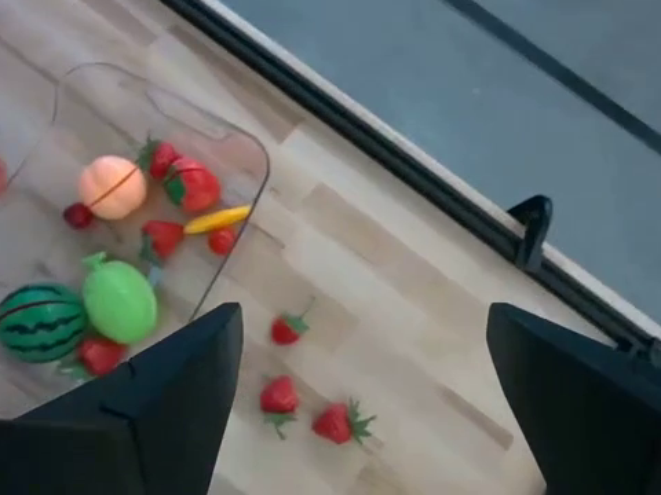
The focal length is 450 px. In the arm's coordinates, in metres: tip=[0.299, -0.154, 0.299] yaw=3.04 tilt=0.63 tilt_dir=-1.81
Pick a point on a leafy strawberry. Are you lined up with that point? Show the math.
Leafy strawberry: pixel (339, 425)
Where the gripper would land if lowered vertically: (312, 355)
Gap right in the image ~ 0.022 m
Gap up in the image ~ -0.057 m
Image right, in the arm's axes = (cos(yaw), sin(yaw)) = (cos(3.04), sin(3.04)) = (-0.995, 0.101)
Image up, in the arm's axes = (-sin(yaw), cos(yaw)) = (-0.101, -0.995)
Move = gap right * image right + gap up * image up = 0.022 * (-0.995, 0.101) + (-0.057) * (-0.101, -0.995) = (-0.016, 0.059) m
Target = tip + move = (0.299, -0.154) + (-0.016, 0.059) = (0.283, -0.095) m
Length of the move = sqrt((-0.016)**2 + 0.059**2) = 0.061 m
Lined up (within 0.02 m)? 0.061 >= 0.02, so no
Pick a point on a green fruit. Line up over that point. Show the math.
Green fruit: pixel (119, 293)
Where the gripper would land if lowered vertically: (312, 355)
Gap right in the image ~ -0.158 m
Gap up in the image ~ 0.046 m
Image right, in the arm's axes = (cos(yaw), sin(yaw)) = (cos(3.04), sin(3.04)) = (-0.995, 0.101)
Image up, in the arm's axes = (-sin(yaw), cos(yaw)) = (-0.101, -0.995)
Move = gap right * image right + gap up * image up = -0.158 * (-0.995, 0.101) + 0.046 * (-0.101, -0.995) = (0.153, -0.062) m
Target = tip + move = (0.299, -0.154) + (0.153, -0.062) = (0.452, -0.216) m
Length of the move = sqrt(0.153**2 + (-0.062)**2) = 0.165 m
Lined up to begin with (within 0.02 m)? 0.165 >= 0.02, so no
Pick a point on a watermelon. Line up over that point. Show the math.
Watermelon: pixel (39, 321)
Where the gripper would land if lowered vertically: (312, 355)
Gap right in the image ~ -0.204 m
Gap up in the image ~ 0.021 m
Image right, in the arm's axes = (cos(yaw), sin(yaw)) = (cos(3.04), sin(3.04)) = (-0.995, 0.101)
Image up, in the arm's axes = (-sin(yaw), cos(yaw)) = (-0.101, -0.995)
Move = gap right * image right + gap up * image up = -0.204 * (-0.995, 0.101) + 0.021 * (-0.101, -0.995) = (0.201, -0.041) m
Target = tip + move = (0.299, -0.154) + (0.201, -0.041) = (0.500, -0.195) m
Length of the move = sqrt(0.201**2 + (-0.041)**2) = 0.205 m
Lined up to begin with (within 0.02 m)? 0.205 >= 0.02, so no
